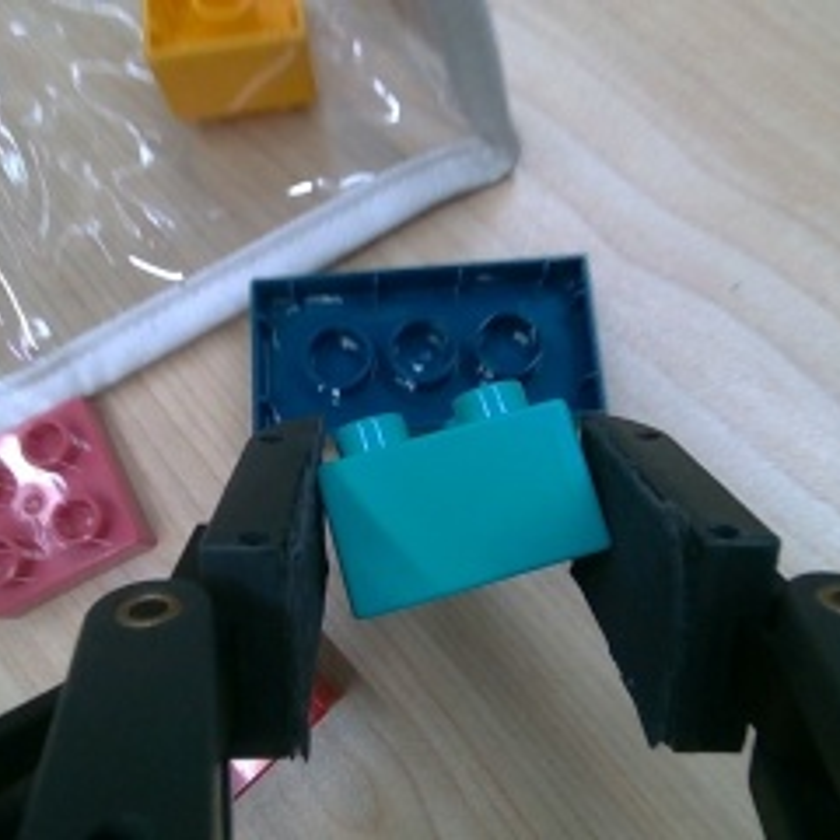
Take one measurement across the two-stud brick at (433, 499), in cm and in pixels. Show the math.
Physical size ≈ 3.1 cm
Endpoints: (332, 528), (582, 458)
Apparent size = √((582 − 332)² + (528 − 458)²) = 260 px
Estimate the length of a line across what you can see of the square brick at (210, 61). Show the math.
Physical size ≈ 3.1 cm
Endpoints: (148, 61), (309, 61)
Apparent size = 309 − 148 = 161 px
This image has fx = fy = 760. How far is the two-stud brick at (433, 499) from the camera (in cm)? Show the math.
Depth = focal length × physical size ÷ apparent size = 760 × 3.1 ÷ 260 = 9.1 cm
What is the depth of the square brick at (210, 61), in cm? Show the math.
Depth = focal length × physical size ÷ apparent size = 760 × 3.1 ÷ 161 = 14.6 cm
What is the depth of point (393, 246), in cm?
16.0
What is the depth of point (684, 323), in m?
0.153
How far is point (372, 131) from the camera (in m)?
0.166
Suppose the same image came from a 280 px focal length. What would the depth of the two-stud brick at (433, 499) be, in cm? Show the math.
Depth = focal length × physical size ÷ apparent size = 280 × 3.1 ÷ 260 = 3.3 cm
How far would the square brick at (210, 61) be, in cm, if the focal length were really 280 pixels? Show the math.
Depth = focal length × physical size ÷ apparent size = 280 × 3.1 ÷ 161 = 5.4 cm
